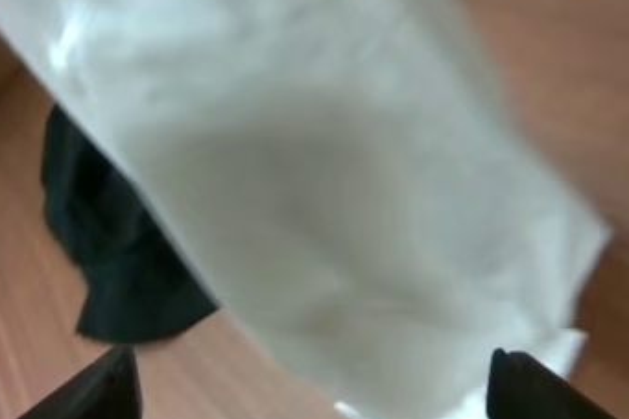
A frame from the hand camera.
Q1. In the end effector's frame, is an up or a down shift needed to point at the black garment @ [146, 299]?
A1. down

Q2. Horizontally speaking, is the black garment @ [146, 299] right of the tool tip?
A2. no

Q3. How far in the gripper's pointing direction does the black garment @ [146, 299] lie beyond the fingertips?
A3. roughly 29.8 cm

